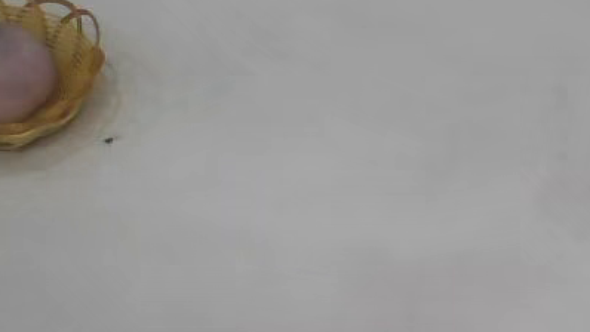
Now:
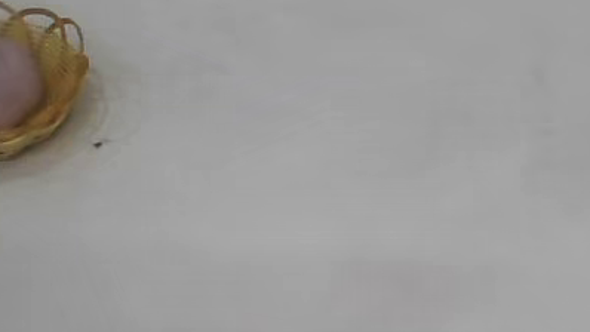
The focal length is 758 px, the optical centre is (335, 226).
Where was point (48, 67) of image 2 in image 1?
[62, 59]
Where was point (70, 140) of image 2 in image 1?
[81, 134]
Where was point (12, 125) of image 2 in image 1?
[23, 117]
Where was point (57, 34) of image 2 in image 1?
[72, 25]
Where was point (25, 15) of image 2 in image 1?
[41, 3]
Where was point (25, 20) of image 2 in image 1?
[41, 7]
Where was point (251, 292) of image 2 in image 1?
[258, 303]
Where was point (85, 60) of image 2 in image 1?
[100, 53]
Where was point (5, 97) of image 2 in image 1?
[17, 88]
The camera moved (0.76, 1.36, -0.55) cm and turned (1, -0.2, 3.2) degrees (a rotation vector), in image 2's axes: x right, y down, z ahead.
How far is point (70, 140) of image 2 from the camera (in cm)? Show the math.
Match in image 1: (81, 134)
Lens distortion: small
Corrected for the turn = (81, 134) rotated by (-1, 0.2, -3.2) degrees = (80, 162)
Shift in y = 162 - 140 = 22 px
Pixels from centre = 162 - 226 = -64 px
Depth = (focal length * move down - pixels from centre * move ahead) / shift = (758 * 1.36 - (-64) * (-0.55)) / 22 = (1030.88 - 35.2) / 22 = 995.68 / 22 = 45.3 cm
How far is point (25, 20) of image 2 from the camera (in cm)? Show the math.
Match in image 1: (41, 7)
Lens distortion: small
Corrected for the turn = (41, 7) rotated by (-1, 0.2, -3.2) degrees = (34, 38)
Shift in y = 38 - 20 = 18 px
Pixels from centre = 38 - 226 = -188 px
Depth = (focal length * move down - pixels from centre * move ahead) / shift = (758 * 1.36 - (-188) * (-0.55)) / 18 = (1030.88 - 103.4) / 18 = 927.48 / 18 = 51.5 cm
